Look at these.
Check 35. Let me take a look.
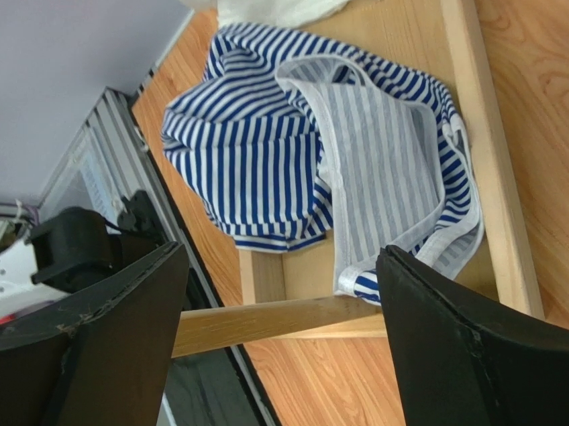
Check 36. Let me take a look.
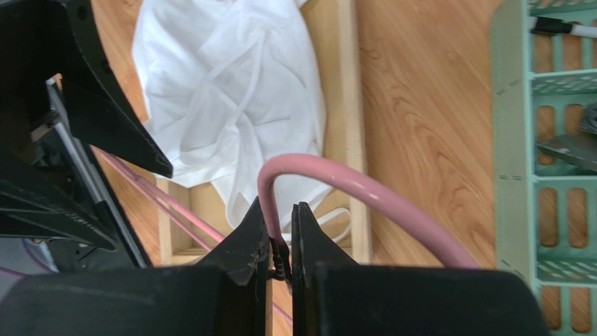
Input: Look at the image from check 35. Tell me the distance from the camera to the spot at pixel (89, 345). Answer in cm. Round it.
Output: 8 centimeters
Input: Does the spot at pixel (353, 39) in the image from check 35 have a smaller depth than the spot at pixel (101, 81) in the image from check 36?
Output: no
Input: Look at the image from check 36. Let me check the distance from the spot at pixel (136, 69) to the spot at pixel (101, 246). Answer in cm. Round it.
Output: 33 centimeters
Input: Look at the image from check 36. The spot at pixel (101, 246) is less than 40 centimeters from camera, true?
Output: yes
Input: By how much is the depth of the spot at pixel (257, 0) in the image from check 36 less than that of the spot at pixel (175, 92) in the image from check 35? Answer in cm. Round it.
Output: 19 centimeters
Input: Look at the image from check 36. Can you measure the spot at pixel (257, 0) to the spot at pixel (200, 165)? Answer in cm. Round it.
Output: 20 centimeters
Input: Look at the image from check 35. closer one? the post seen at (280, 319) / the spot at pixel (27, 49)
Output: the post seen at (280, 319)
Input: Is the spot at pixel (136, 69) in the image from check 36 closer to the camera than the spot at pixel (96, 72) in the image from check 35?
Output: yes
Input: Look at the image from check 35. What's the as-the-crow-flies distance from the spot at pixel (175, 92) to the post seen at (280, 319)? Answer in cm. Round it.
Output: 44 centimeters
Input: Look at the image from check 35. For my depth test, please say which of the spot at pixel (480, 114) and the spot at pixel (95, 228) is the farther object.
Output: the spot at pixel (95, 228)
